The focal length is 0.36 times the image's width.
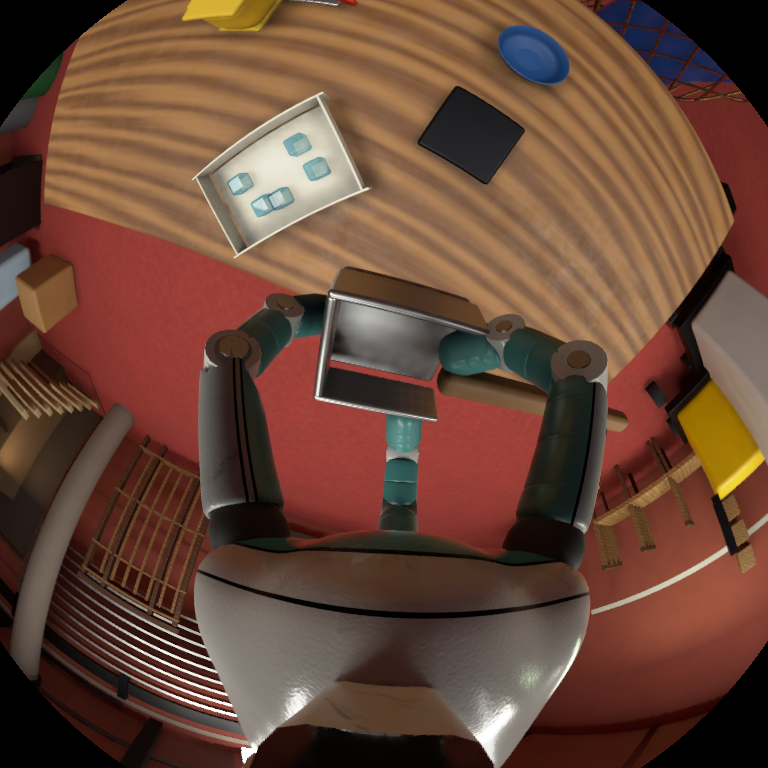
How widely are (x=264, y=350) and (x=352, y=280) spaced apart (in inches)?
1.54

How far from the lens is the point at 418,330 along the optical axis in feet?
0.413

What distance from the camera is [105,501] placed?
1.935 meters

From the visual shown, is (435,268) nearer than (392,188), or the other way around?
(392,188)

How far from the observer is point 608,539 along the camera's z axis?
2.031 metres

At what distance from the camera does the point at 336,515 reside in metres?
3.087

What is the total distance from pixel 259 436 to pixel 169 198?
0.584 metres

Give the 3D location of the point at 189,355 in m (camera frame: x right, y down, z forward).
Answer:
(-1.342, -0.197, 1.591)

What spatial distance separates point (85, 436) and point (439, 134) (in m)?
4.451

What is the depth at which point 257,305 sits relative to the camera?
4.377 ft

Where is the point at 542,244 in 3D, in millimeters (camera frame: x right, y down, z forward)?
(262, -230, 368)

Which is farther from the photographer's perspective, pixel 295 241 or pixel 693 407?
pixel 693 407

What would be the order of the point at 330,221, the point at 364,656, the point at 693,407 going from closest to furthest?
the point at 364,656
the point at 330,221
the point at 693,407

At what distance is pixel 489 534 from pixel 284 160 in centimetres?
426.7

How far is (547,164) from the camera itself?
27.8 cm

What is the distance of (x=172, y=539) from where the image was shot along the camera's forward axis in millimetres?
1917

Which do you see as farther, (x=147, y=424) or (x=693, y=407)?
(x=147, y=424)

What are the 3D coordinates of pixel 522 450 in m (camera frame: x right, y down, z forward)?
(1.106, 0.531, 1.995)

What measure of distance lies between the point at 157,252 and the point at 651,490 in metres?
4.291

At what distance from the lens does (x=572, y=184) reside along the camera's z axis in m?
0.289

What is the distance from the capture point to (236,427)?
0.058m

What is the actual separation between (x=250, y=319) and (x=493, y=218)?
416mm

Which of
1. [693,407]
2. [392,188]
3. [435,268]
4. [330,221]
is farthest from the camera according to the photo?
[693,407]
